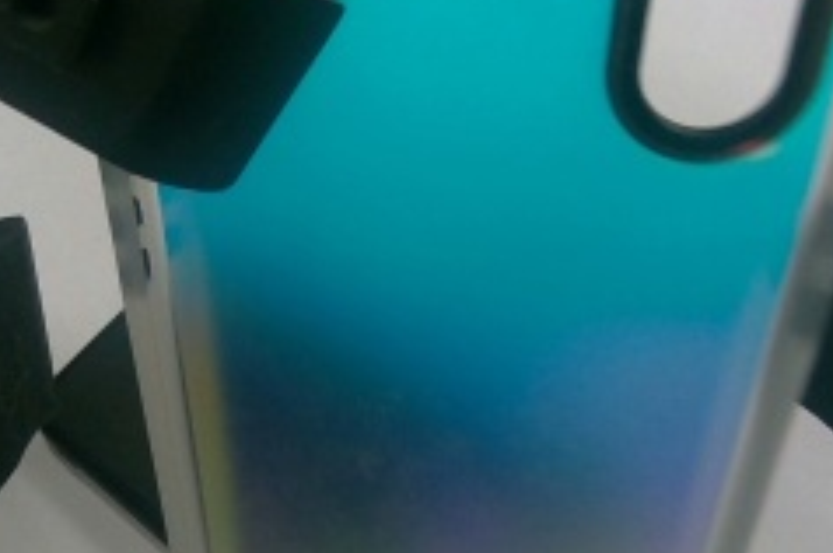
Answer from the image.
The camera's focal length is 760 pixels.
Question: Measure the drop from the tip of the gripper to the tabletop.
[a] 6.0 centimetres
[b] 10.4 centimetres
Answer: [b]

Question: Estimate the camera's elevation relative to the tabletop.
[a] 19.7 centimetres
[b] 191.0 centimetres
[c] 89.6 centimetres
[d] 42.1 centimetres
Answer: [a]

